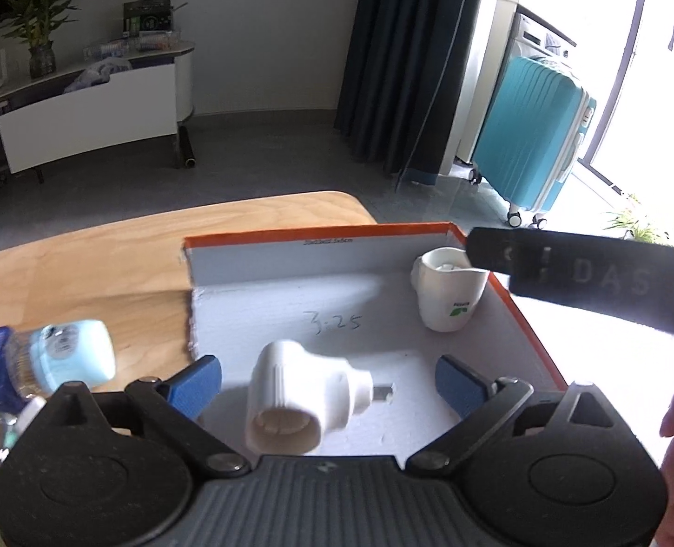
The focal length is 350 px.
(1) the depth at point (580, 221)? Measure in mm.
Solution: Roughly 1422 mm.
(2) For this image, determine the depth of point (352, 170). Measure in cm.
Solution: Roughly 124.8 cm.
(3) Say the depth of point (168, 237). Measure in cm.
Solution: Roughly 29.5 cm.
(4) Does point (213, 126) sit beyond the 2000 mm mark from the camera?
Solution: No.
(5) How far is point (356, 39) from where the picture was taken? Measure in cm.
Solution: Roughly 118.1 cm.
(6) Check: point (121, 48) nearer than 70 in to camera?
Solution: Yes.
